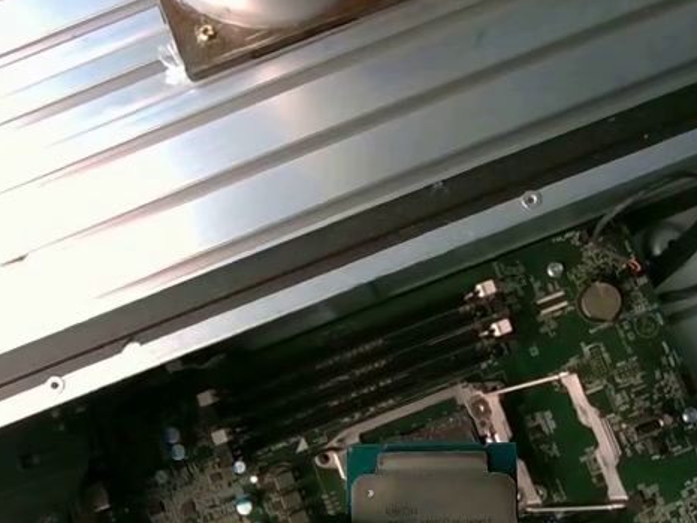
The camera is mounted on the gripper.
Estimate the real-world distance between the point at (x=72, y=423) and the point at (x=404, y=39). Approx. 10.0 inches.
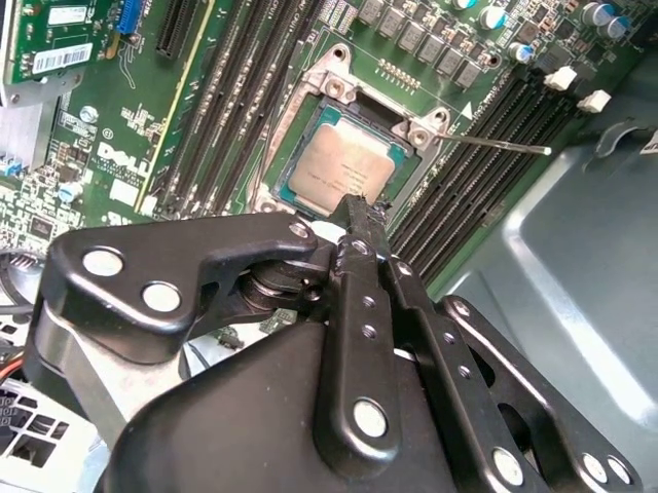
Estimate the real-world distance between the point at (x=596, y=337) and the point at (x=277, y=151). Approx. 6.2 inches.
